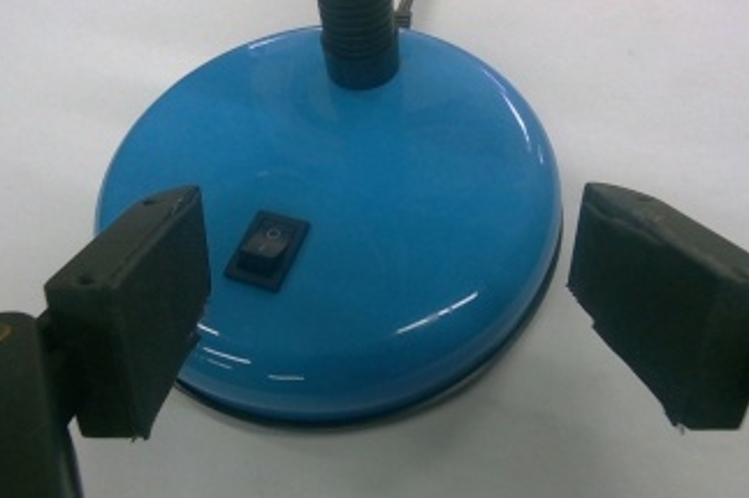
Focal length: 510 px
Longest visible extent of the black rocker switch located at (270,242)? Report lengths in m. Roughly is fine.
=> Somewhere around 0.02 metres.
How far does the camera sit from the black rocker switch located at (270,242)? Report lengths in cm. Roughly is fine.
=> 12 centimetres from the camera.
